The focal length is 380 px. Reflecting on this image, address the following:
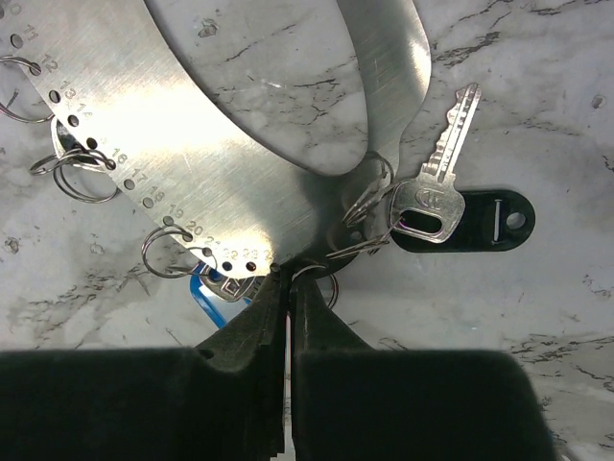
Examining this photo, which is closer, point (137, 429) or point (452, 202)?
point (137, 429)

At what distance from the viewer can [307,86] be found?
124 mm

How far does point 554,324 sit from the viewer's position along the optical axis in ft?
0.484

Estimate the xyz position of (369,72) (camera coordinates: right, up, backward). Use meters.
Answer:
(0.019, 0.051, -0.120)

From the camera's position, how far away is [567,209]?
0.129 m

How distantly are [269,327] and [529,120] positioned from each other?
4.09 inches

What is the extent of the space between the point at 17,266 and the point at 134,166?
8.7 centimetres

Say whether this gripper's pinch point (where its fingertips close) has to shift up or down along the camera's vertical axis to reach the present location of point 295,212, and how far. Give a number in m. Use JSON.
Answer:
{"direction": "up", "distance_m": 0.027}

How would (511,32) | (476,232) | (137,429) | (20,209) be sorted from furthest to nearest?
(20,209)
(476,232)
(511,32)
(137,429)

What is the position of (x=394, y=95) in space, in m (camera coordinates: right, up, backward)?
(0.027, 0.045, -0.121)

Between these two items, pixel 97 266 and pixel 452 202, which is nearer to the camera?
pixel 452 202

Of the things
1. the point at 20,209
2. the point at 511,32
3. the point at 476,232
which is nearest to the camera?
the point at 511,32

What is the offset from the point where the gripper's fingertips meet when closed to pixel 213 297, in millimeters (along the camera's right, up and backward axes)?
(-34, -7, -8)

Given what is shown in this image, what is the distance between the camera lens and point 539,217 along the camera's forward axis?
0.132 meters

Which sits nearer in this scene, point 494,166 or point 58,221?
point 494,166

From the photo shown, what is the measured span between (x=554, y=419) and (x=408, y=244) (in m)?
0.111

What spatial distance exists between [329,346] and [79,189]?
0.129 m

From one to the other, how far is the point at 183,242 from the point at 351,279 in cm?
6.8

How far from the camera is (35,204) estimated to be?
0.156 metres

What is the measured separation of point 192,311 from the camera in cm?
16.8

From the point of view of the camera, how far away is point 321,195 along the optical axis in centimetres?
13.6

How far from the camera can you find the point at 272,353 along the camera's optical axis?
7.3cm

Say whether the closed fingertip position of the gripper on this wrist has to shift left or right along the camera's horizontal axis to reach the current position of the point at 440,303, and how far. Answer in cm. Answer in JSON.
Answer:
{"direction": "right", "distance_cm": 5.8}

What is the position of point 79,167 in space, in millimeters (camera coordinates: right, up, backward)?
(-91, 26, -146)

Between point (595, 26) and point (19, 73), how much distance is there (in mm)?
190

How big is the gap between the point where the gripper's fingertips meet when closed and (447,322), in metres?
0.065

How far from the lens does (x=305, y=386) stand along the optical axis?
3.1 centimetres
